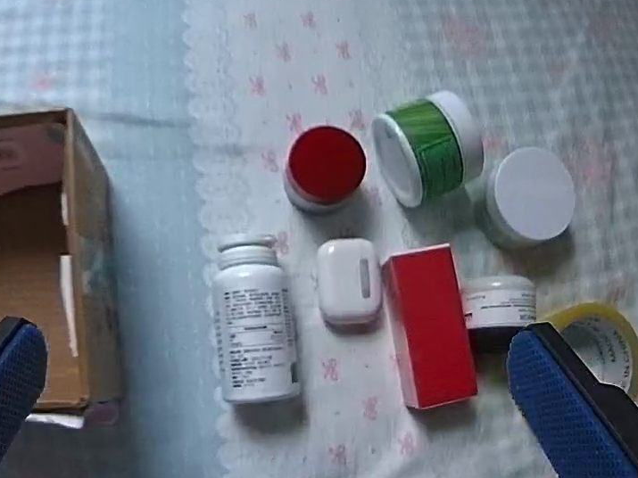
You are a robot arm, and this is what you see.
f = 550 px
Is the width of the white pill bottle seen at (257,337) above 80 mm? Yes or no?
no
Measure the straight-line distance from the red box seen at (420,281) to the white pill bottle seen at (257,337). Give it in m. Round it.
0.11 m
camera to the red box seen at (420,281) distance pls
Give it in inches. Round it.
13 in
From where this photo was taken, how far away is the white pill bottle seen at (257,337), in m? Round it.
0.31 m
